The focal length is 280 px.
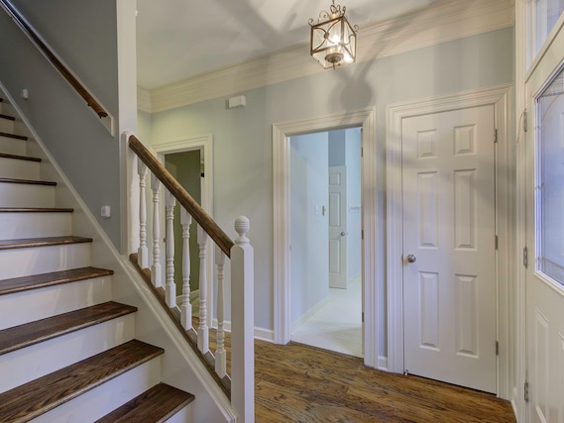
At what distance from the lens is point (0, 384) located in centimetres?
114

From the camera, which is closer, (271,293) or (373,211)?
(373,211)

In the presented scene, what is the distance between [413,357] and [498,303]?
2.40 ft

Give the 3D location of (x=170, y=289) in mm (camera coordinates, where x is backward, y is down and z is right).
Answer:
(-1564, 427, -603)

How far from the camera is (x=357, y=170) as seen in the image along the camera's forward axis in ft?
18.2

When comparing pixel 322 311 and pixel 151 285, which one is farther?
pixel 322 311

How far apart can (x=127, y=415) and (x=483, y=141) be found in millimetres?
2611

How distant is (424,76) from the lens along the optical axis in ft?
6.99

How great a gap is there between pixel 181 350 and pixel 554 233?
72.9 inches

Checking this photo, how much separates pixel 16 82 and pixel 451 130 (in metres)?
3.37

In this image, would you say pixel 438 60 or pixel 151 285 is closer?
pixel 151 285

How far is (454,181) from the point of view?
6.69 ft

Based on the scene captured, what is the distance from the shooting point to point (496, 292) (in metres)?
1.93

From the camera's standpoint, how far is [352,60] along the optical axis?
1.84 m

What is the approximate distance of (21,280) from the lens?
1.46 metres

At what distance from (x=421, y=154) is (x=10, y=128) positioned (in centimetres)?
318

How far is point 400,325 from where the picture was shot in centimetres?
221

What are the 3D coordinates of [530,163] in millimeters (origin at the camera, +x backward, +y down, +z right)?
(-1474, -255, 1338)

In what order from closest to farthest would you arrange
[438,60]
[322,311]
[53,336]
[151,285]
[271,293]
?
[53,336] < [151,285] < [438,60] < [271,293] < [322,311]

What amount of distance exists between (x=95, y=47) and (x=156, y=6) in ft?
2.00

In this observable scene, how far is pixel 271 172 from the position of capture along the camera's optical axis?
2.82m

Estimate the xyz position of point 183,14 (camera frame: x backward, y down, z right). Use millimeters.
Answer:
(-2194, -1510, -749)

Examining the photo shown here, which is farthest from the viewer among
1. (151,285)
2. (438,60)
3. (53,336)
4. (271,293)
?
(271,293)
